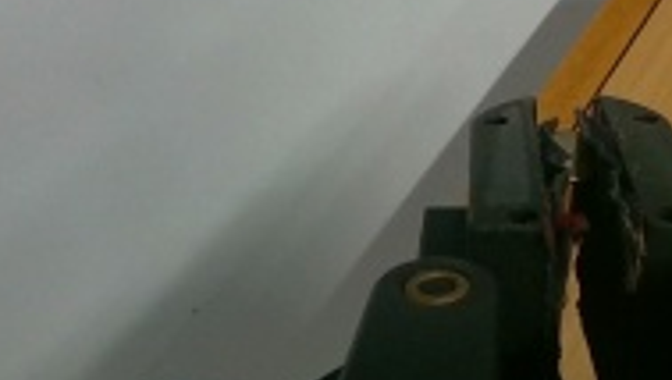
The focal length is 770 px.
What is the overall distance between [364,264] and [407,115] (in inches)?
1.26

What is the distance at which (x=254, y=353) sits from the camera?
138mm

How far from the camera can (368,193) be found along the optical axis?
150 millimetres

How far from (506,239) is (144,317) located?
0.266 ft

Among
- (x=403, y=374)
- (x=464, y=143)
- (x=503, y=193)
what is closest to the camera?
(x=403, y=374)

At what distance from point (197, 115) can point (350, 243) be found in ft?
0.123

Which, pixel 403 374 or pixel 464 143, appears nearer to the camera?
pixel 403 374

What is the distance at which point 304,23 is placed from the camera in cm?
16.1

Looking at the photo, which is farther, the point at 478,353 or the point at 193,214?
the point at 193,214

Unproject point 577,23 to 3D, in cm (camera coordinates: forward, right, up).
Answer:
(16.9, 5.5, 3.8)

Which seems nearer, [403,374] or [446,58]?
[403,374]

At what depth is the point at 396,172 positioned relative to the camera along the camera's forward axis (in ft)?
0.499

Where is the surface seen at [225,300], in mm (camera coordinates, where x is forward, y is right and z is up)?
(141, -18, -19)

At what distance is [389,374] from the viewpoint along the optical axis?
60 millimetres

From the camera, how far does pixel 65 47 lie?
153 mm

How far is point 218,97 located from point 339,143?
24 millimetres

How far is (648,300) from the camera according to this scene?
72 millimetres

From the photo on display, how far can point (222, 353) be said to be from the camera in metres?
0.138

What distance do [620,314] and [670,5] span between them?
0.315 ft

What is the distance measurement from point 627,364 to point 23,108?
0.380ft

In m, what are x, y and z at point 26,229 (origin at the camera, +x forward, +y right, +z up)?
(0.141, -0.050, -0.006)

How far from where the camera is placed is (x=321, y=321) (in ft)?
0.463

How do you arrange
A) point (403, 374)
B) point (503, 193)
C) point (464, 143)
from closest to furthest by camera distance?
point (403, 374), point (503, 193), point (464, 143)
